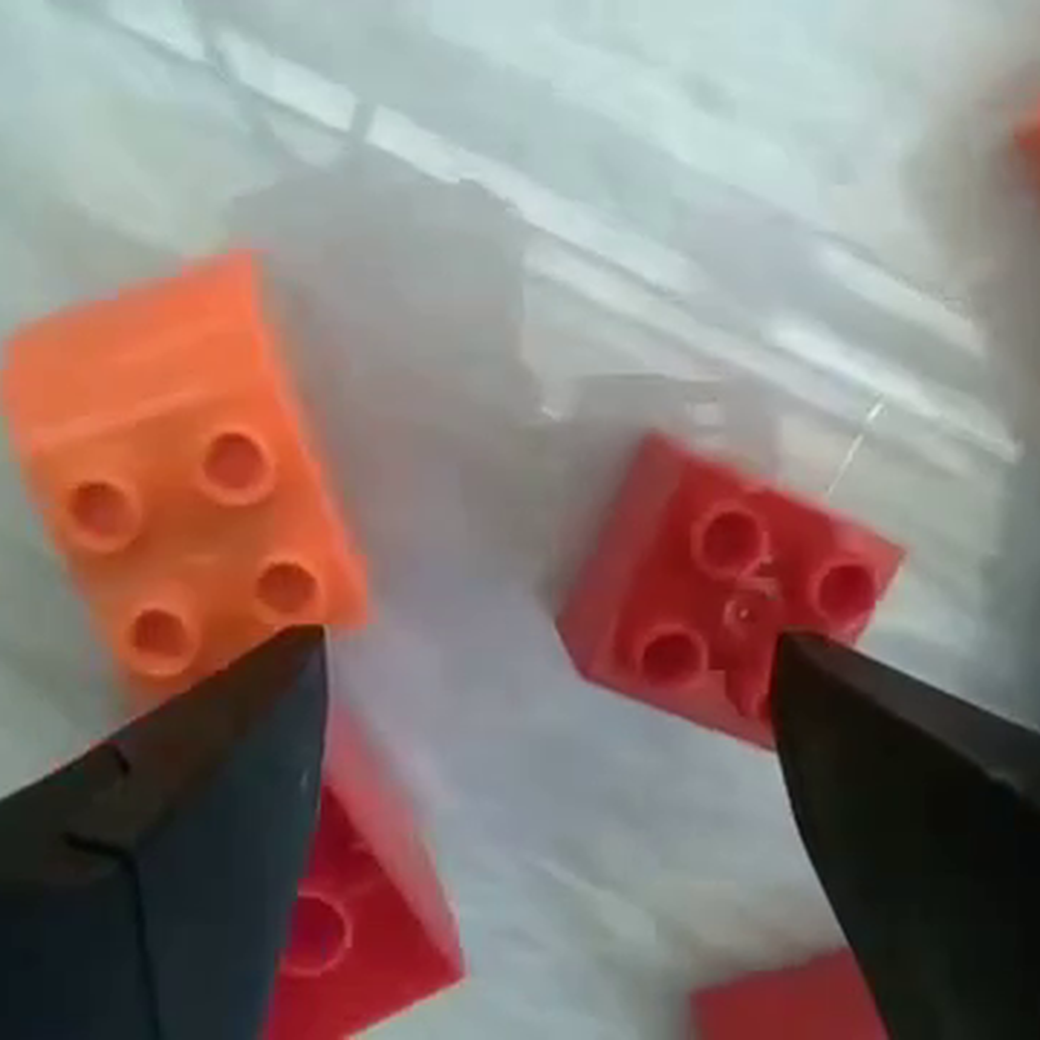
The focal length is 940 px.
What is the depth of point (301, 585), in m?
0.11
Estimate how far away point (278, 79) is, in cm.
11.8
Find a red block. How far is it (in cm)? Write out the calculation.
Position in the image: (726, 564)
Edge pixels: (673, 712), (776, 489)
Span in pixels = sqrt((776 - 673)^2 + (712 - 489)^2) = 246 px
Real span: about 3.0 cm
Distance = focal length * real span / span in pixels = 940 * 3.0 / 246 = 11.5 cm
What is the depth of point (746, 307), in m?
0.13
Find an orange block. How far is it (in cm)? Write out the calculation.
Position in the image: (174, 475)
Edge pixels: (51, 527), (307, 436)
Span in pixels = sqrt((307 - 51)^2 + (527 - 436)^2) = 272 px
Real span: about 3.1 cm
Distance = focal length * real span / span in pixels = 940 * 3.1 / 272 = 10.7 cm
